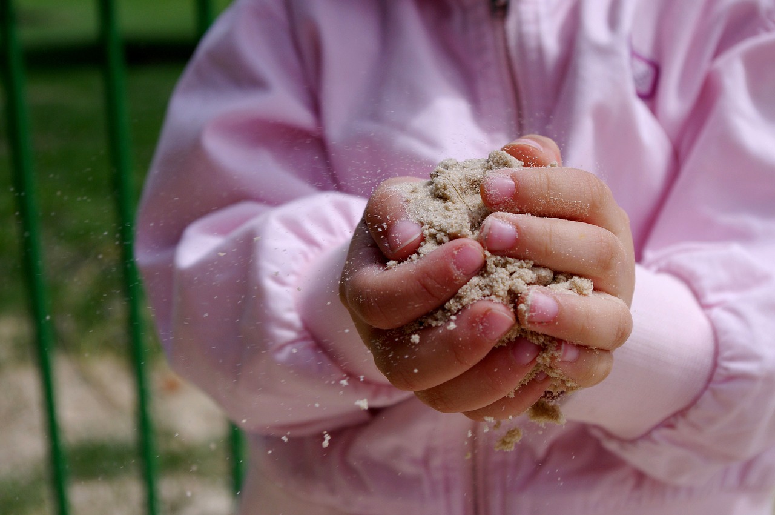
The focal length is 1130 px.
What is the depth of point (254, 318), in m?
0.332
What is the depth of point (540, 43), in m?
0.355
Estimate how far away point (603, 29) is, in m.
0.350
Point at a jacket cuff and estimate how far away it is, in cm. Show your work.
Position in the image: (651, 362)
Edges: (609, 434), (691, 292)
Span in the image = sqrt((691 - 609)^2 + (434 - 292)^2) = 164 px
Actual span ≈ 4.6 cm
Depth = focal length * actual span / span in the image = 1130 * 4.6 / 164 = 31.7 cm
